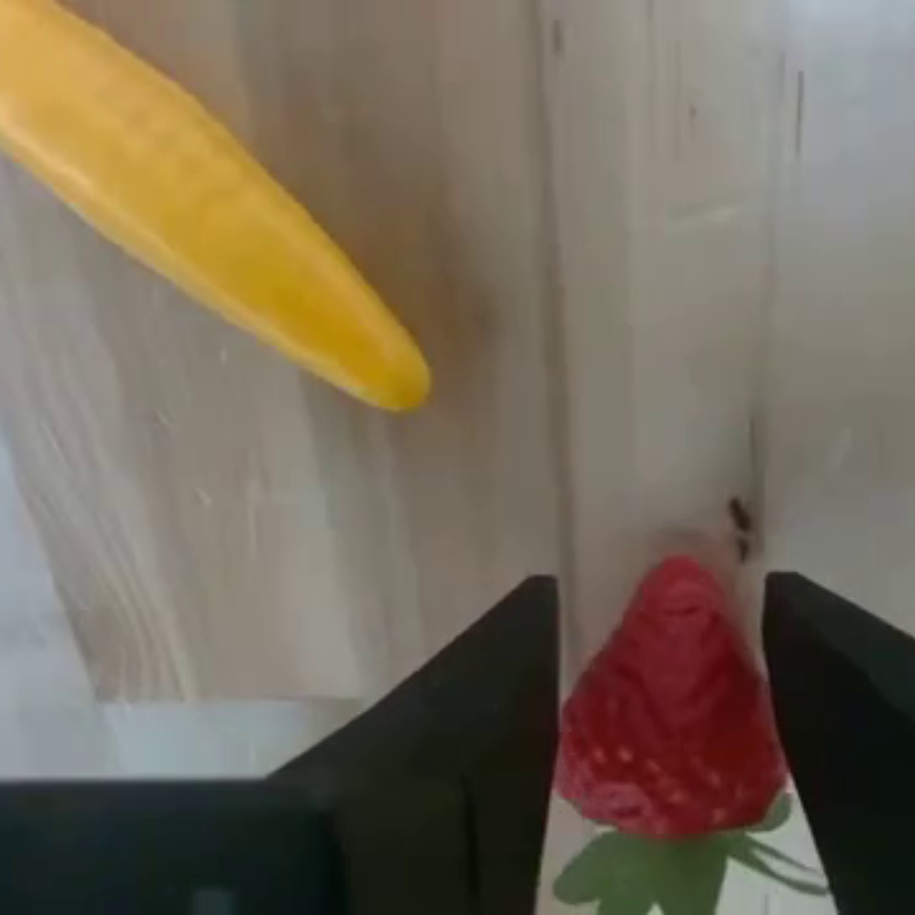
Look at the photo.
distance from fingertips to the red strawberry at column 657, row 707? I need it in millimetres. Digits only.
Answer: 14
